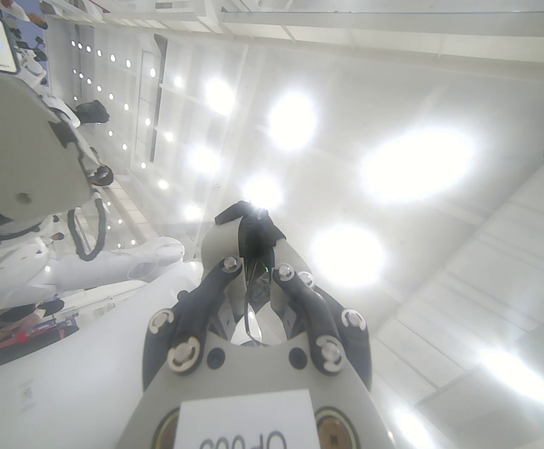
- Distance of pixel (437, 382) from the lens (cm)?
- I'd say 199.1 cm.
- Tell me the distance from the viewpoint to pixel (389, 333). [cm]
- Estimated at 228.5 cm.
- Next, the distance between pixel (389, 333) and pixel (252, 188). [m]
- Approximately 2.830 m.
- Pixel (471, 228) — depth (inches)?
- It's roughly 71.1 in from the lens.
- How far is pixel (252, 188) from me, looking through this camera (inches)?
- Around 133.8 in.
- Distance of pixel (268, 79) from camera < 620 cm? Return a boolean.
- true
